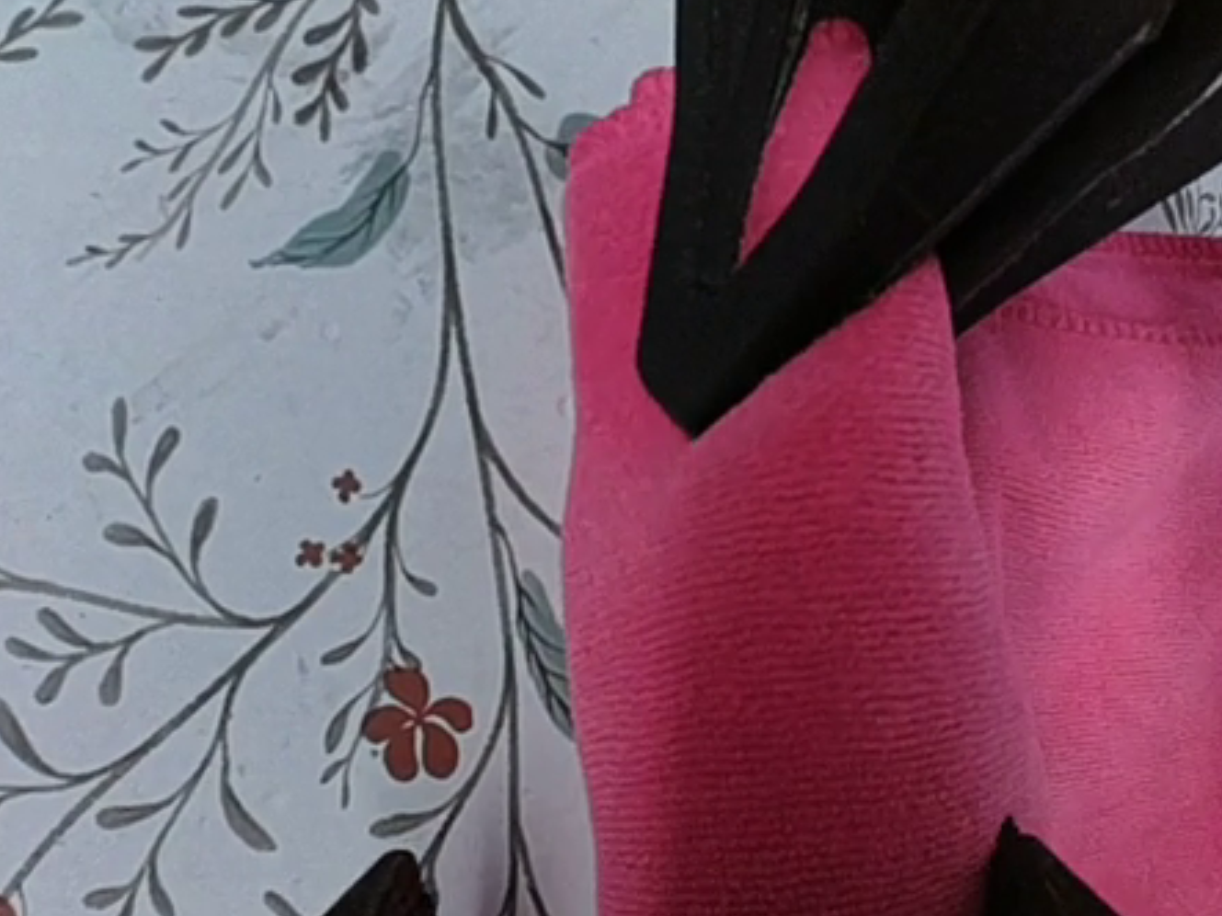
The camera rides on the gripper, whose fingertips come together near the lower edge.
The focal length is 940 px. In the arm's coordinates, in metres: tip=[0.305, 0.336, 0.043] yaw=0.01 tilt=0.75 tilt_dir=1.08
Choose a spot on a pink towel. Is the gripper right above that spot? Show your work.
Pink towel: pixel (933, 597)
Spot straight below the gripper: (708, 894)
Error right in the image ~ 0.014 m
Error up in the image ~ 0.033 m
Image right, in the arm's axes = (cos(yaw), sin(yaw)) = (cos(0.01), sin(0.01)) = (1.000, 0.010)
Image up, in the arm's axes = (-sin(yaw), cos(yaw)) = (-0.010, 1.000)
Move = error right * image right + error up * image up = 0.014 * (1.000, 0.010) + 0.033 * (-0.010, 1.000) = (0.014, 0.033) m
Goal = tip + move = (0.305, 0.336) + (0.014, 0.033) = (0.319, 0.369) m
Length of the move = sqrt(0.014**2 + 0.033**2) = 0.036 m
Lined up (within 0.02 m)? 0.036 >= 0.02, so no
